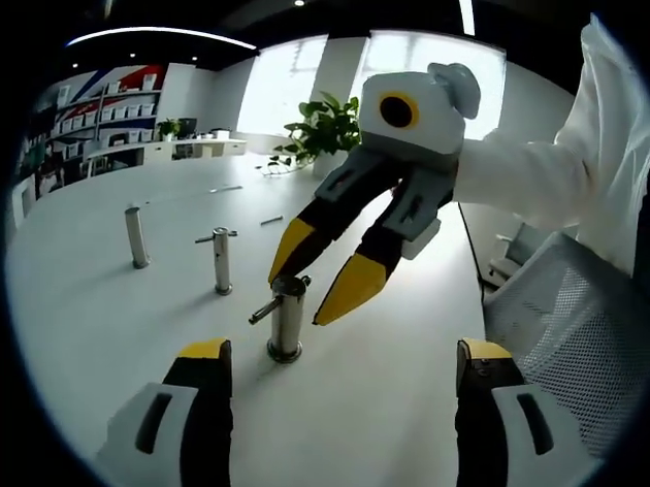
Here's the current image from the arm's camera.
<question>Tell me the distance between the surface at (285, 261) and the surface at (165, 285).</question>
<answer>Straight-line distance, the surface at (285, 261) to the surface at (165, 285): 5.7 in.</answer>
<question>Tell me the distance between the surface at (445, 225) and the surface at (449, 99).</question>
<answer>Straight-line distance, the surface at (445, 225) to the surface at (449, 99): 24.1 in.</answer>
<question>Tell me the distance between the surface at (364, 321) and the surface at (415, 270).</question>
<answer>Straight-line distance, the surface at (364, 321) to the surface at (415, 270): 6.0 in.</answer>
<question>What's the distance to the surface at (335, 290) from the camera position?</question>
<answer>The estimated depth of the surface at (335, 290) from the camera is 4.7 in.</answer>
